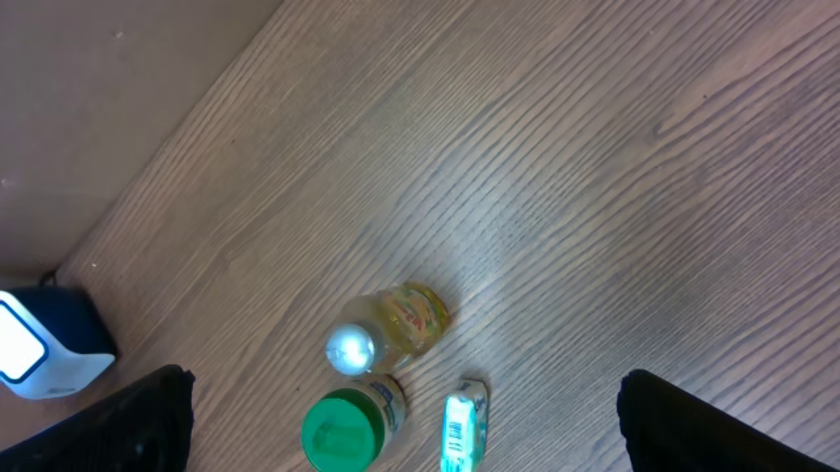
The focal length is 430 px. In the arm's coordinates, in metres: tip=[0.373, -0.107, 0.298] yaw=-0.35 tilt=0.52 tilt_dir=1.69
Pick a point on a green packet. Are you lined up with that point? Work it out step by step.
Green packet: at (465, 413)
Going straight down, the gripper lands at: (502, 283)
Gap right in the picture ≈ -0.026 m
Gap up in the picture ≈ -0.102 m
Picture right, in the arm's axes = (cos(yaw), sin(yaw)) = (cos(-0.35), sin(-0.35)) = (0.939, -0.343)
Picture up, in the arm's axes = (-sin(yaw), cos(yaw)) = (0.343, 0.939)
Move = gap right × picture right + gap up × picture up = -0.026 × (0.939, -0.343) + (-0.102) × (0.343, 0.939) = (-0.059, -0.087) m
Target = tip + move = (0.373, -0.107) + (-0.059, -0.087) = (0.314, -0.194) m
Distance to move = √((-0.059)² + (-0.087)²) = 0.105 m
Lined up (within 0.02 m)? 0.105 ≥ 0.02, so no
